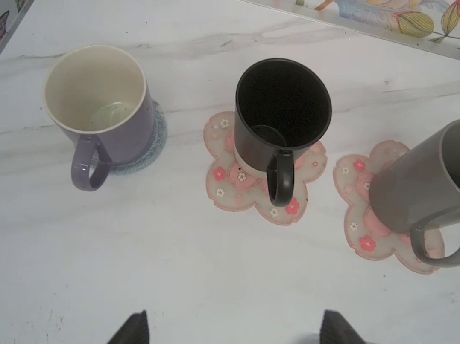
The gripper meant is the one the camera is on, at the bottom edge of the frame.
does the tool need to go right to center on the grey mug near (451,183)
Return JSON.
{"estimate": true}

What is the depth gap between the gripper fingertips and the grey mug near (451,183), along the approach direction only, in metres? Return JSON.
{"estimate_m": 0.141}

